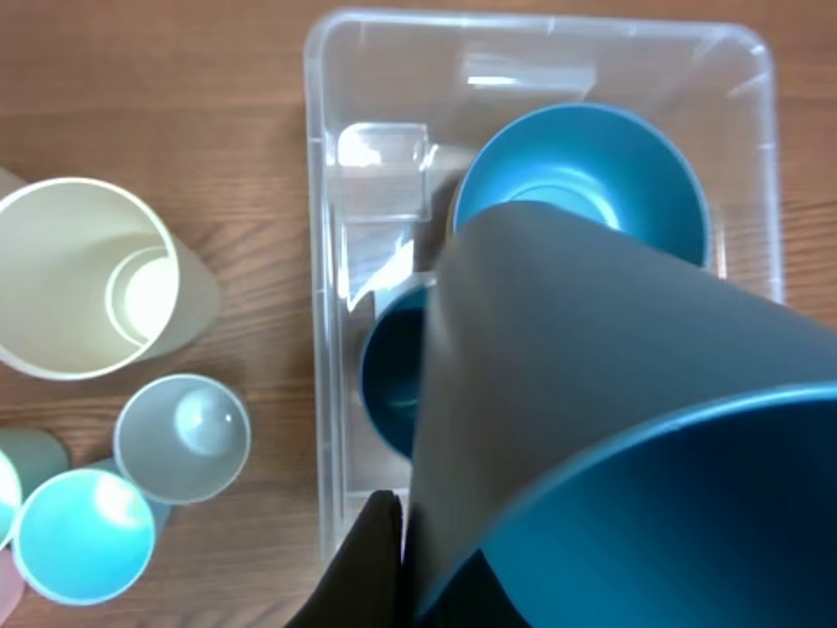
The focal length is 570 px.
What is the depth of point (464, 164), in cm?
44.5
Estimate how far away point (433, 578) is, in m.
0.07
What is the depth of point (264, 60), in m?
0.43
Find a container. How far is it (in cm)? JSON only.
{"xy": [422, 77], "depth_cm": 36.4}
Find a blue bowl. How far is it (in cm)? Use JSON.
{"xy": [578, 157], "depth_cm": 40.0}
